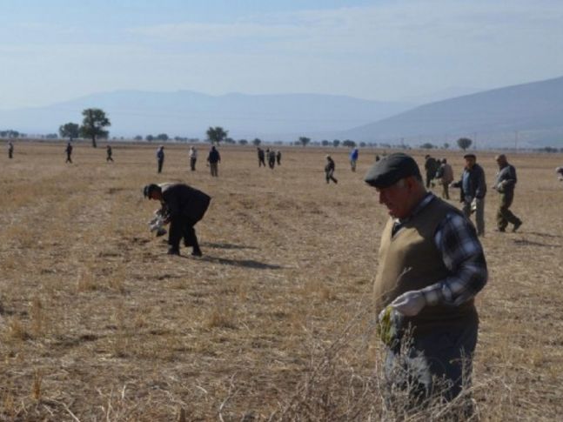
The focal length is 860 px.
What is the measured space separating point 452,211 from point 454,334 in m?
0.66

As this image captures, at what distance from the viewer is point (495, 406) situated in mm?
4588

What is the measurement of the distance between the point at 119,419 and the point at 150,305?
19.7 ft

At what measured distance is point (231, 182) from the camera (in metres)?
39.2

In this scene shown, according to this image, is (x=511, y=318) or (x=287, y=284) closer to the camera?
(x=511, y=318)

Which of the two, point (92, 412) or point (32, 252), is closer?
point (92, 412)

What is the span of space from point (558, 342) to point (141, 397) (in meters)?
4.69

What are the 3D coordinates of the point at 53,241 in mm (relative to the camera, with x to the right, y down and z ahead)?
(-4395, 587, 16521)

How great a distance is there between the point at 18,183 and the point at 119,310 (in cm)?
2660

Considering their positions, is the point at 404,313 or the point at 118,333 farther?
the point at 118,333

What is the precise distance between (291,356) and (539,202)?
24.9m

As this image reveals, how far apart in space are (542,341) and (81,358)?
472 centimetres

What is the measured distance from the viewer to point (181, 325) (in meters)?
9.23

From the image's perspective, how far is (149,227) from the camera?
18.2 m

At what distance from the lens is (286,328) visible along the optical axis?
30.5 ft

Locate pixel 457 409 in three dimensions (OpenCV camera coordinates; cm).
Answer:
(86, 98, 426)

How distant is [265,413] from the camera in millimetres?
6163

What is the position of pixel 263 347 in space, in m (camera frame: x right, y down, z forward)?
(-0.18, 1.34, 8.44)

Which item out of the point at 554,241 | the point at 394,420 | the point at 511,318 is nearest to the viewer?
the point at 394,420

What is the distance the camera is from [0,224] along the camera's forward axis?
19535 millimetres

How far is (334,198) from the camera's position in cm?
3096

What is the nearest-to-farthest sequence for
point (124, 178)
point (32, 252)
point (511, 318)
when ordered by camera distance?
point (511, 318) → point (32, 252) → point (124, 178)

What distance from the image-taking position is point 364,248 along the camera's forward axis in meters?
17.0
